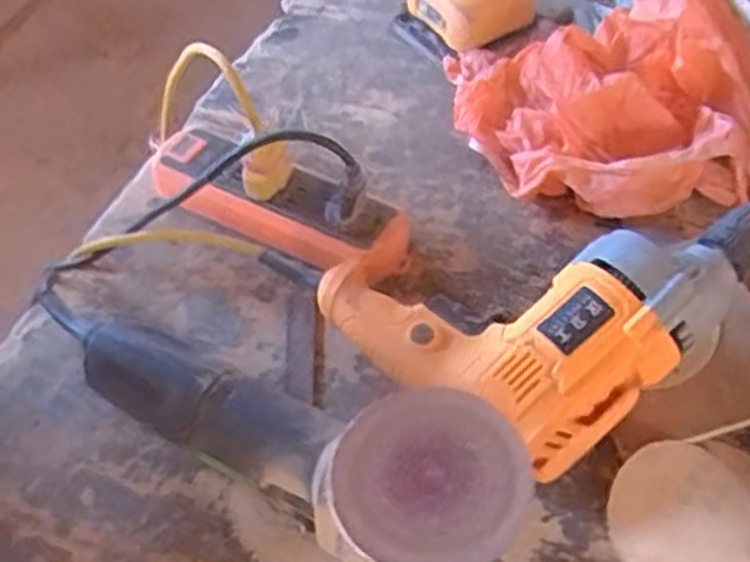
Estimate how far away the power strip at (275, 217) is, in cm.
60.8
